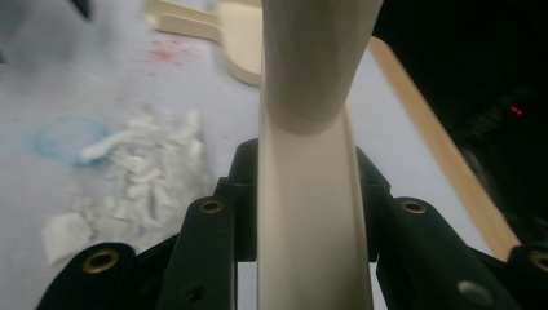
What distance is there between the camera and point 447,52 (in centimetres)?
140.1

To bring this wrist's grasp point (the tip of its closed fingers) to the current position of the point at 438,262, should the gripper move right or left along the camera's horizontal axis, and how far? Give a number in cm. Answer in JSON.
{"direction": "right", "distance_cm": 2.3}

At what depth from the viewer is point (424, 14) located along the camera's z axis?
4.455ft

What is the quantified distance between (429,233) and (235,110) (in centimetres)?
24.3

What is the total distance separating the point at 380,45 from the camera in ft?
1.778

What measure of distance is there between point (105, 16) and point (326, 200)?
1.084 feet

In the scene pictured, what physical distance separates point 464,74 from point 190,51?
5.196ft

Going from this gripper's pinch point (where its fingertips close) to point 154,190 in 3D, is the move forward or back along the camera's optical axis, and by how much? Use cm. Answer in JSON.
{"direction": "forward", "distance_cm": 9.5}

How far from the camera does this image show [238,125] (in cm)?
27.5

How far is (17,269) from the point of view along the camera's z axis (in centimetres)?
15.6

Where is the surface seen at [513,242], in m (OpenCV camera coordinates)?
(0.310, 0.113, 0.360)

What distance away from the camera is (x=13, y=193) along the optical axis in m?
0.176

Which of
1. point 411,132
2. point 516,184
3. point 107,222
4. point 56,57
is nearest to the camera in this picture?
point 107,222

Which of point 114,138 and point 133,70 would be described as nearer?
point 114,138

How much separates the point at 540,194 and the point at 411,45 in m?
0.978

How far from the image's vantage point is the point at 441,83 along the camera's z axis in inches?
59.44

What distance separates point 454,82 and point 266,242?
1751 millimetres

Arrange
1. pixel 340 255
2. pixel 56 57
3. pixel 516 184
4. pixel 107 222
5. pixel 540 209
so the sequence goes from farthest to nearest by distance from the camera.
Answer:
1. pixel 516 184
2. pixel 540 209
3. pixel 56 57
4. pixel 107 222
5. pixel 340 255

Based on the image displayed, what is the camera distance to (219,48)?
13.07 inches

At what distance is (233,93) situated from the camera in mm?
298

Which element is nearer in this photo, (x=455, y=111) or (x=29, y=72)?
(x=29, y=72)

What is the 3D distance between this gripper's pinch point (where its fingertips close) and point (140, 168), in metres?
0.149

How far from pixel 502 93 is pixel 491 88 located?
59 millimetres

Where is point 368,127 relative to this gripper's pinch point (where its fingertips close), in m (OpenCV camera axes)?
(0.111, -0.041, 0.241)

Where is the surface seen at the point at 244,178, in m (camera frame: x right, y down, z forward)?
(-0.009, 0.007, 0.087)

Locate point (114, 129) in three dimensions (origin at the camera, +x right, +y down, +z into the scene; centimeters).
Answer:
(-12.8, -2.0, 22.5)

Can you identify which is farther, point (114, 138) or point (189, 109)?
point (189, 109)
